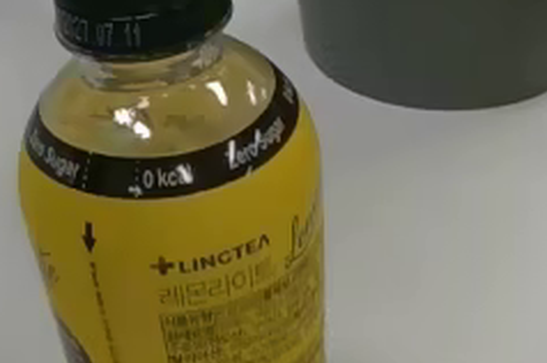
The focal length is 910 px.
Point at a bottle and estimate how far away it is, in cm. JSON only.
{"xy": [173, 205], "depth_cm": 16.1}
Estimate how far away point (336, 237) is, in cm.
39.2
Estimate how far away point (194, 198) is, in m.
0.161
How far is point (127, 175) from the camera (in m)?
0.161
